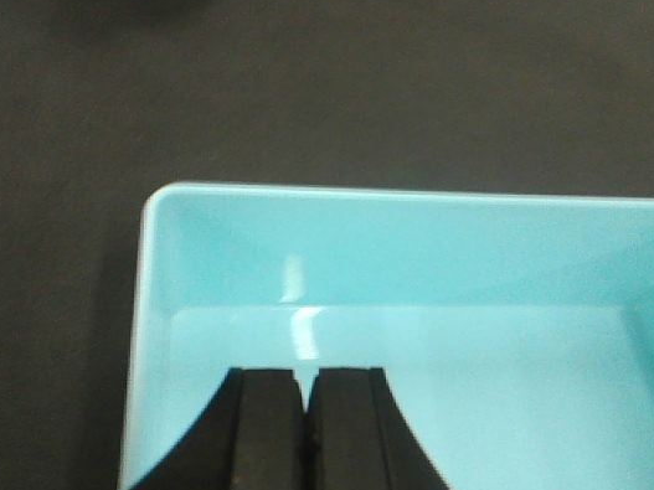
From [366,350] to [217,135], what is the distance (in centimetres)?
17.7

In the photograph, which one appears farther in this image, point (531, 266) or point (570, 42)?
point (570, 42)

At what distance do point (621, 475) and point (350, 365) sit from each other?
158 mm

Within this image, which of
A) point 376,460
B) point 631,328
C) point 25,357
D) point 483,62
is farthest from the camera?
point 483,62

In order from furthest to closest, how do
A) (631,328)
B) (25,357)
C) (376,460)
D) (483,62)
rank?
(483,62)
(631,328)
(25,357)
(376,460)

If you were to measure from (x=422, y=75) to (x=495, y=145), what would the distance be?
8.3 cm

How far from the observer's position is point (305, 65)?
0.464 meters

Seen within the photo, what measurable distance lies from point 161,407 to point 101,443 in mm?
33

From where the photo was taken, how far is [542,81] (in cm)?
50.2

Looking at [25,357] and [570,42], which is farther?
[570,42]

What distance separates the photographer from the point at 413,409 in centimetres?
33.6

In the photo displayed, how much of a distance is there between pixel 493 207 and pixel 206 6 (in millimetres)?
306

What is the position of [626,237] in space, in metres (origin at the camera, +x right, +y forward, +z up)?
(0.155, 0.330, 0.004)

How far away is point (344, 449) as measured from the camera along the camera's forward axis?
87 millimetres

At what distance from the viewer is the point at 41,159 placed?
1.219 ft

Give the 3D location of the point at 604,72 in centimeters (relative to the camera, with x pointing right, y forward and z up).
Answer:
(22.9, 52.1, 14.3)

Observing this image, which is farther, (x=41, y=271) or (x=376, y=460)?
(x=41, y=271)

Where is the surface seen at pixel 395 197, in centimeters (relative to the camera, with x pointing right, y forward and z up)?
(3.1, 27.9, 2.1)

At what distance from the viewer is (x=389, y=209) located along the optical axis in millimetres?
284

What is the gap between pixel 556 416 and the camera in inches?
14.00

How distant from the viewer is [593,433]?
1.165 ft

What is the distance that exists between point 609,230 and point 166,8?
1.152ft

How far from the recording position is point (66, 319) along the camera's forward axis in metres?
0.320
